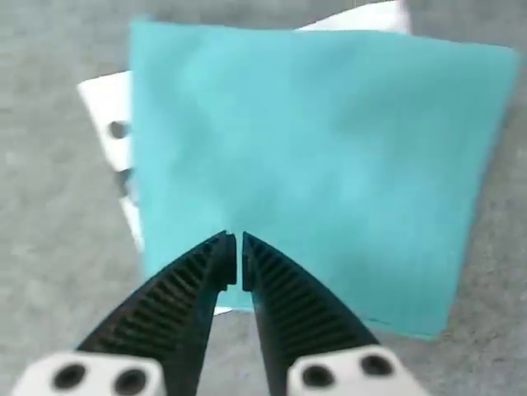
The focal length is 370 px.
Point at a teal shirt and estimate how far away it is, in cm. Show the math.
Pixel: (313, 157)
Opposite edges: (134, 151), (477, 193)
Apparent span = sqrt((477 - 134)^2 + (193 - 151)^2) = 346 px
Real span: about 16.6 cm
Depth = focal length * real span / apparent span = 370 * 16.6 / 346 = 17.8 cm
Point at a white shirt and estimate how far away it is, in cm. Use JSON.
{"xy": [108, 136], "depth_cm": 19.9}
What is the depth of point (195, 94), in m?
0.181
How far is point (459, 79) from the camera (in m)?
0.156
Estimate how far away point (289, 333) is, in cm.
8.9
